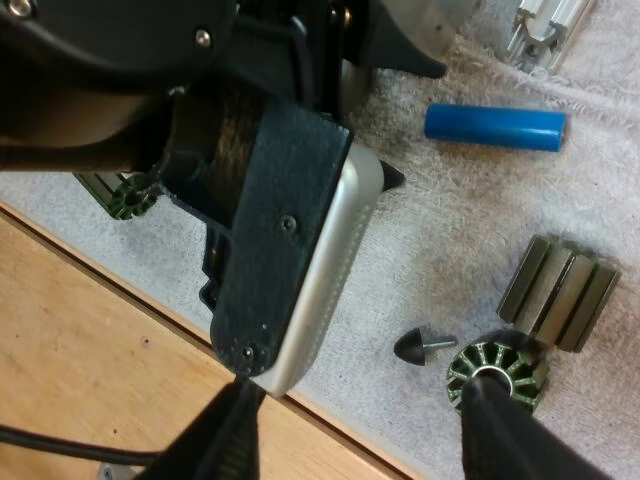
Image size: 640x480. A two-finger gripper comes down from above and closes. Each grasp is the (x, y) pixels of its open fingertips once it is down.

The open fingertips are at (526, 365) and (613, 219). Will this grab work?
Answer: No

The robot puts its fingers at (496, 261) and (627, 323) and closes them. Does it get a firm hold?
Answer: Yes

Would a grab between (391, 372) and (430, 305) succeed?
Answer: Yes

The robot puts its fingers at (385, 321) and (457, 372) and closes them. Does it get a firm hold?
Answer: No

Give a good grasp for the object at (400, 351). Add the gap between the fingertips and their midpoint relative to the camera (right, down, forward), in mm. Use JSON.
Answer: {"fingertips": [[398, 380], [442, 310]], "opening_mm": 46, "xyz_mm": [48, 50, 319]}

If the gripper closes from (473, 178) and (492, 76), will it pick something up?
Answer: Yes

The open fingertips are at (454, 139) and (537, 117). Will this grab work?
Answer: No

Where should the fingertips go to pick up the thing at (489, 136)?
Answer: [[486, 169], [502, 86]]

